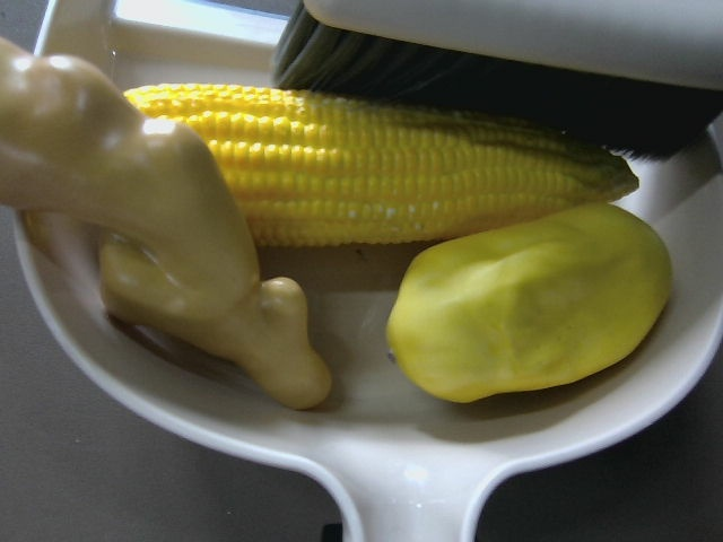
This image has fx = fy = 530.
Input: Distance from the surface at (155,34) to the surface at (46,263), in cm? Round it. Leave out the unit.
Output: 10
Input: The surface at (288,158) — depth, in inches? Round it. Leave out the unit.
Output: 6
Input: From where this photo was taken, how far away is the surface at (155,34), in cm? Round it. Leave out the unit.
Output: 20
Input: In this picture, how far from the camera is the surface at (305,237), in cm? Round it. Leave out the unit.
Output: 16
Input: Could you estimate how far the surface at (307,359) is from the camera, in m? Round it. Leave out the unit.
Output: 0.16
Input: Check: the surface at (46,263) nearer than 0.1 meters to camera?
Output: no
